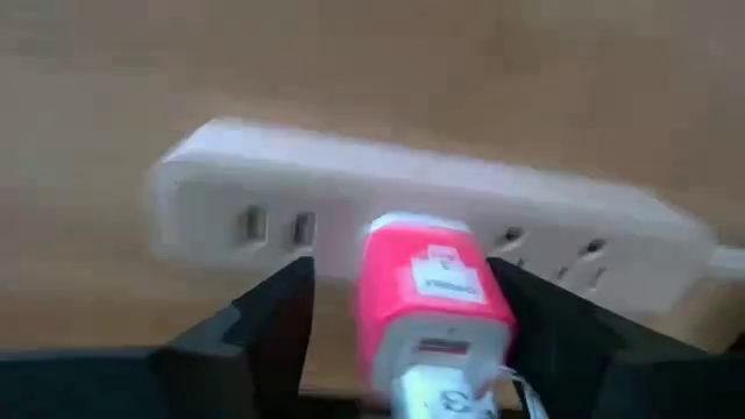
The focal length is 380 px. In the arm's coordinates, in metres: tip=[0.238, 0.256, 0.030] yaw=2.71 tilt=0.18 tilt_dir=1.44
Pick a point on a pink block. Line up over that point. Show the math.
Pink block: at (433, 305)
Going straight down, the gripper lands at: (409, 275)
Gap right in the picture ≈ 0.000 m
Gap up in the picture ≈ 0.020 m (measured parallel to the ground, though from here the point appears below the landing spot)
Picture right, in the arm's axes = (cos(yaw), sin(yaw)) = (cos(2.71), sin(2.71)) = (-0.908, 0.418)
Picture up, in the arm's axes = (-sin(yaw), cos(yaw)) = (-0.418, -0.908)
Move = gap right × picture right + gap up × picture up = 0.000 × (-0.908, 0.418) + 0.020 × (-0.418, -0.908) = (-0.008, -0.018) m
Goal = tip + move = (0.238, 0.256) + (-0.008, -0.018) = (0.230, 0.238) m
Length of the move = √((-0.008)² + (-0.018)²) = 0.01970 m
Lined up to begin with (within 0.02 m)? 0.01970 < 0.02, so yes
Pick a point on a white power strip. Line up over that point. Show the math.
White power strip: at (233, 191)
Going straight down, the gripper lands at: (409, 275)
Gap right in the picture ≈ -0.047 m
Gap up in the picture ≈ 0.025 m
Picture right, in the arm's axes = (cos(yaw), sin(yaw)) = (cos(2.71), sin(2.71)) = (-0.908, 0.418)
Picture up, in the arm's axes = (-sin(yaw), cos(yaw)) = (-0.418, -0.908)
Move = gap right × picture right + gap up × picture up = -0.047 × (-0.908, 0.418) + 0.025 × (-0.418, -0.908) = (0.032, -0.042) m
Goal = tip + move = (0.238, 0.256) + (0.032, -0.042) = (0.270, 0.214) m
Length of the move = √(0.032² + (-0.042)²) = 0.053 m
Lined up to begin with (within 0.02 m)? 0.053 ≥ 0.02, so no
